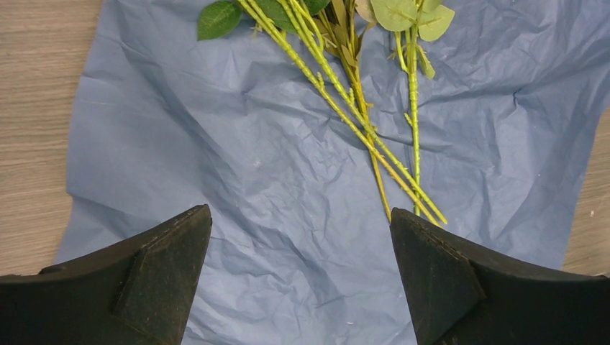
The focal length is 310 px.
Q1. Would you say the blue paper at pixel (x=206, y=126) is left or right of the gripper?
A1. left

Q2. How far in front of the end effector tip, along its axis, is the blue paper? [m]
A2. 0.120 m

